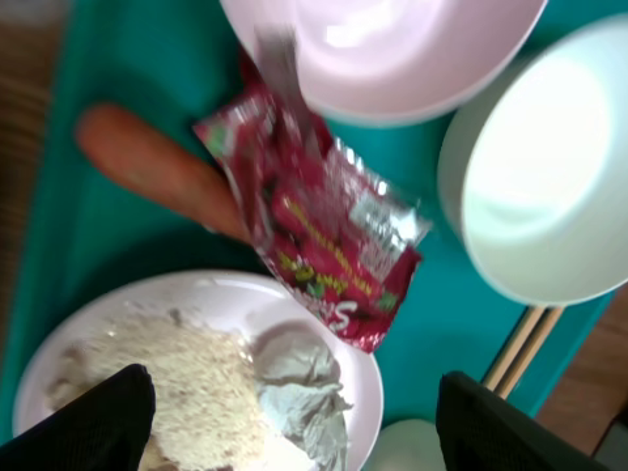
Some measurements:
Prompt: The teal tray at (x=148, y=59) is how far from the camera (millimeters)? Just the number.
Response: 176

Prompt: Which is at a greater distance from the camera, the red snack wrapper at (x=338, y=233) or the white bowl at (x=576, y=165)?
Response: white bowl

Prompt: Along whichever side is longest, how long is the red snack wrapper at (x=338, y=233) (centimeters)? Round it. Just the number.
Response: 11

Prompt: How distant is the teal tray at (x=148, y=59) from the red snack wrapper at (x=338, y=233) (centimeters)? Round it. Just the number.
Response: 11

